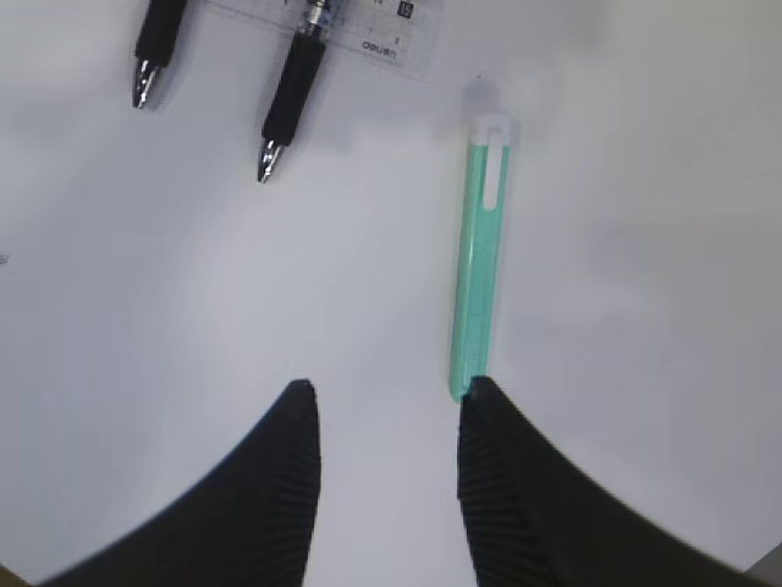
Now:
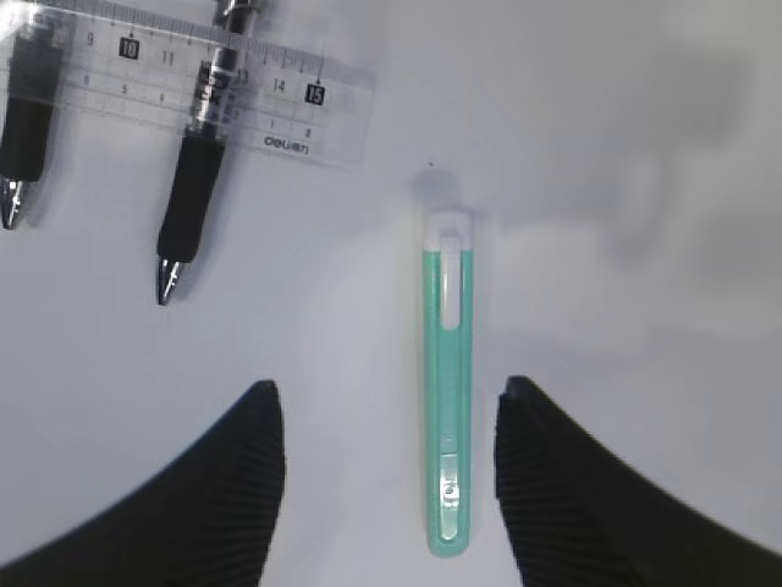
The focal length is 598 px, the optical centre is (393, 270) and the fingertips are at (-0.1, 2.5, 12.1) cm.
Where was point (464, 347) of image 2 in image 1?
[496, 229]
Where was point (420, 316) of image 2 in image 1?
[461, 205]
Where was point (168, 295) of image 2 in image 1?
[267, 174]
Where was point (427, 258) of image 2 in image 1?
[475, 152]
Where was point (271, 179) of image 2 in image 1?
[359, 83]
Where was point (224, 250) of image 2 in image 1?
[312, 140]
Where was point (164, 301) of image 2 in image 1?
[263, 179]
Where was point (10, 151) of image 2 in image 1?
[149, 35]
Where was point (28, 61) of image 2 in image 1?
out of view
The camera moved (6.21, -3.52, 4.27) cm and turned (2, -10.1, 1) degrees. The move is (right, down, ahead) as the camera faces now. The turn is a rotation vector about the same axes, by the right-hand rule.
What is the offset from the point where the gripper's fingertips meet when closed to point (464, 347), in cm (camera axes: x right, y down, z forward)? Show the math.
In image 1: (496, 229)
Lens distortion: small
With the camera's turn undone = (496, 229) rotated by (-2, 10.1, -1) degrees = (608, 246)
Disparity in x = 608 − 464 = 144 px
Pixels from centre = 608 − 393 = 215 px
Depth = (focal length × move right − pixels from centre × move ahead) / disparity = (598 × 6.21 − 215 × 4.27) / 144 = (3713.58 − 918.05) / 144 = 2795.53 / 144 = 19.4 cm
Right of the camera = (x − centre x) × depth / focal length = (464 − 393) × 19.4 / 598 = 2.3 cm
Down from the camera = (y − centre y) × depth / focal length = (347 − 270) × 19.4 / 598 = 2.5 cm
Offset = (right, down, depth) − fingertips = (2.3, 2.5, 19.4) − (-0.1, 2.5, 12.1) = (2.4, 0.0, 7.3) cm
Between the fingers? no
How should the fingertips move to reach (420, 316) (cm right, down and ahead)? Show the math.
In image 1: (461, 205)
Lens distortion: small
With the camera's turn undone = (461, 205) rotated by (-2, 10.1, -1) degrees = (570, 222)
Disparity in x = 570 − 420 = 150 px
Pixels from centre = 570 − 393 = 177 px
Depth = (focal length × move right − pixels from centre × move ahead) / disparity = (598 × 6.21 − 177 × 4.27) / 150 = (3713.58 − 755.79) / 150 = 2957.79 / 150 = 19.7 cm
Right of the camera = (x − centre x) × depth / focal length = (420 − 393) × 19.7 / 598 = 0.9 cm
Down from the camera = (y − centre y) × depth / focal length = (316 − 270) × 19.7 / 598 = 1.5 cm
Offset = (right, down, depth) − fingertips = (0.9, 1.5, 19.7) − (-0.1, 2.5, 12.1) = (1.0, -1.0, 7.6) cm
Between the fingers? no
